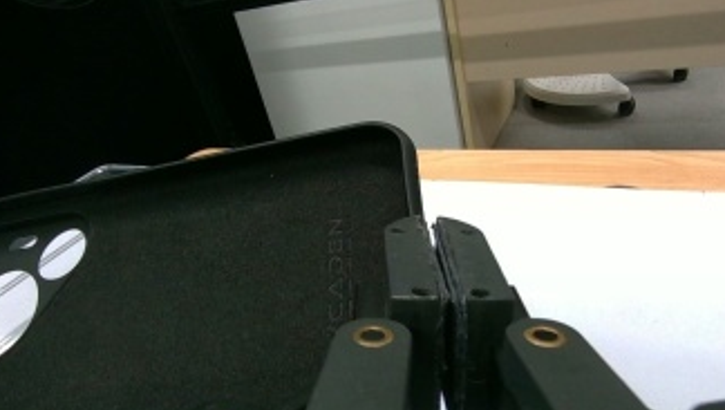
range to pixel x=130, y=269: 0.127m
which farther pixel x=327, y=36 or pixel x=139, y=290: pixel x=327, y=36
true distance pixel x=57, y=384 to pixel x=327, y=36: 1.566m
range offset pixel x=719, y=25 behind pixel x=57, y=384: 0.990m
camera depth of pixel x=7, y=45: 1.096m
